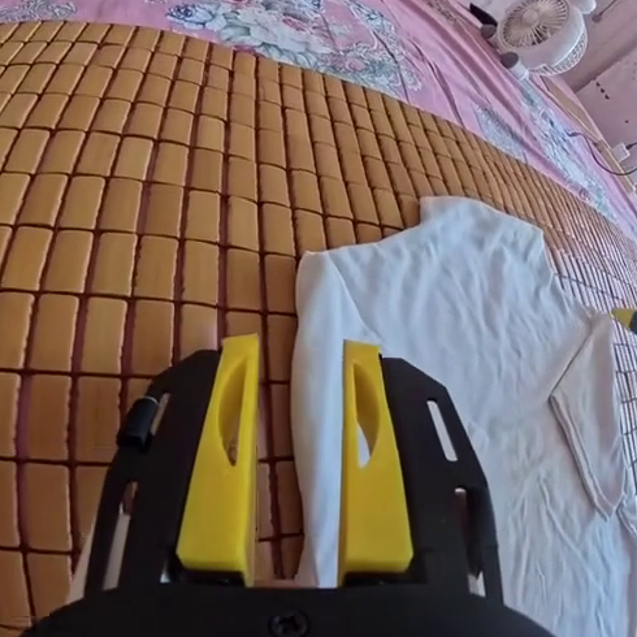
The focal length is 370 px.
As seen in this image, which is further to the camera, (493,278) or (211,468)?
(493,278)

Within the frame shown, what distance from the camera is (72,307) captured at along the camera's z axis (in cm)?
15.2

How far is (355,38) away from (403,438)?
0.52m

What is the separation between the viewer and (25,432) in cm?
12.3

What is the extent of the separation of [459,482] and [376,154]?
298 millimetres

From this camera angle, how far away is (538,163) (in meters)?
0.51

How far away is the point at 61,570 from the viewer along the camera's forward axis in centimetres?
10.9

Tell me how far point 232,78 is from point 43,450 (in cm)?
31.0

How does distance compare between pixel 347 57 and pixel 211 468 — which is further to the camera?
pixel 347 57

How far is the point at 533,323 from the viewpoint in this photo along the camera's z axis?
0.31m

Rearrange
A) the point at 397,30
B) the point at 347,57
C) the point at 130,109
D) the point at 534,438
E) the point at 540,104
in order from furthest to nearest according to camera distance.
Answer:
the point at 540,104, the point at 397,30, the point at 347,57, the point at 534,438, the point at 130,109

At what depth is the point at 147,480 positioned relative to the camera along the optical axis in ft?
0.22

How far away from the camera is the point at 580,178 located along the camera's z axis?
0.61 meters

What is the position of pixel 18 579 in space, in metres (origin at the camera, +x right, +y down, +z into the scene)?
(-0.128, 0.110, 0.098)

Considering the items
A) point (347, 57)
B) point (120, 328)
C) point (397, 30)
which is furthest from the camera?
point (397, 30)

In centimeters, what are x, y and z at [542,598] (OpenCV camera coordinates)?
(18.5, 22.2, 20.8)

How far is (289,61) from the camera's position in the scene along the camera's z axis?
324 mm

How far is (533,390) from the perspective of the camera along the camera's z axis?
282mm

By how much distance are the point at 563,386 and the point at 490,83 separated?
22.58 inches

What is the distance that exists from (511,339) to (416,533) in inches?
10.57

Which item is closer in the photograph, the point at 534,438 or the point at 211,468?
the point at 211,468

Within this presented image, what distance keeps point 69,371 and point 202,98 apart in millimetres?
224

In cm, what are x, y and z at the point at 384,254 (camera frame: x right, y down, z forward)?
(4.5, -4.5, 24.9)
